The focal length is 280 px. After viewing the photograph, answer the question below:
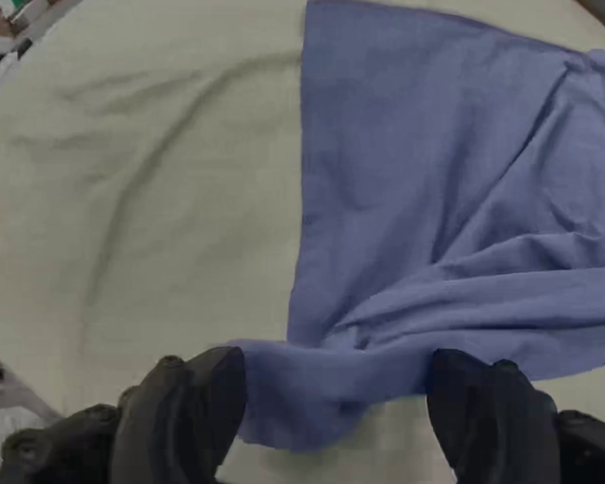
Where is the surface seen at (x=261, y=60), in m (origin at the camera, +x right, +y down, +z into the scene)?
(-0.044, -0.173, 0.233)

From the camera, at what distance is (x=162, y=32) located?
282 mm

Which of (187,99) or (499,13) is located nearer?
(187,99)

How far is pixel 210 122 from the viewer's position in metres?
0.211

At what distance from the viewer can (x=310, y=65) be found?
9.12 inches

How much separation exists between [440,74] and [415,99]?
2.37 inches

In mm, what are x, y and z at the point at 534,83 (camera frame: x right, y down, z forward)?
(266, -186, 216)

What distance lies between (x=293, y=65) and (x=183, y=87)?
0.346 feet

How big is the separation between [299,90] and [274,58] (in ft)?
0.178

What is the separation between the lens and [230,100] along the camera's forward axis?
0.215 meters

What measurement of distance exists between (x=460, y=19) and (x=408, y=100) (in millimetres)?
207

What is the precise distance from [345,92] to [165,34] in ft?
0.885

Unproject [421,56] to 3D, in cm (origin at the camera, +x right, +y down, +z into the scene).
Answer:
(12.1, -19.8, 23.7)

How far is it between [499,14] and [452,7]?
117 millimetres

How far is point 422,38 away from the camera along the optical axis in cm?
24.6

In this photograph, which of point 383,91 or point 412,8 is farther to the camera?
point 412,8

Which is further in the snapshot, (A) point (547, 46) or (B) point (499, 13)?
(B) point (499, 13)

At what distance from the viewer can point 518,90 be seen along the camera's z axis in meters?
0.217

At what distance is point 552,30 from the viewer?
29.7cm

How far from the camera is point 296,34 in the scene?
251 millimetres

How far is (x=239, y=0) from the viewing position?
0.304 metres
